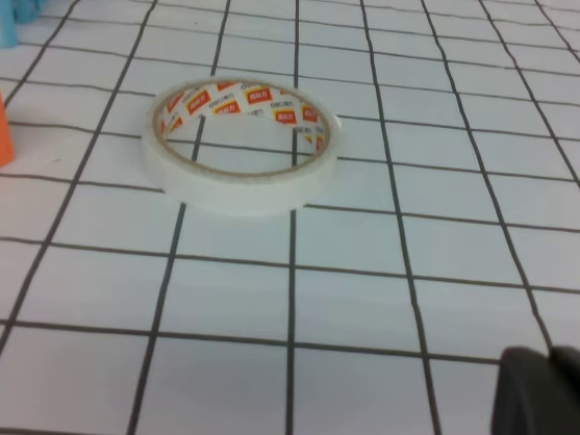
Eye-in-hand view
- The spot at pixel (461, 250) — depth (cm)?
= 26.8
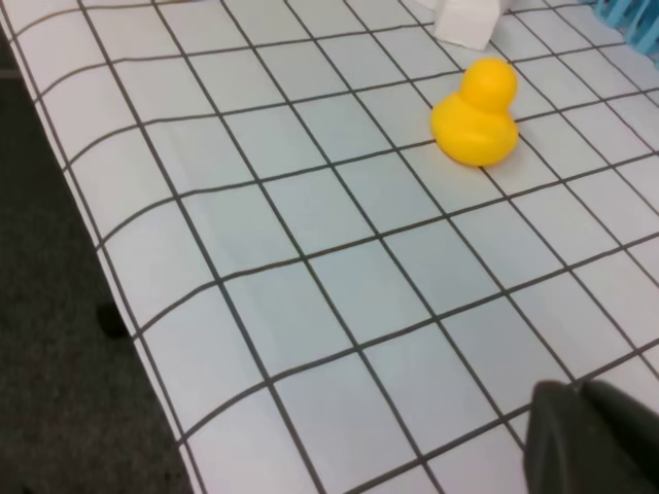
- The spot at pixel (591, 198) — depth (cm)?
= 34.1
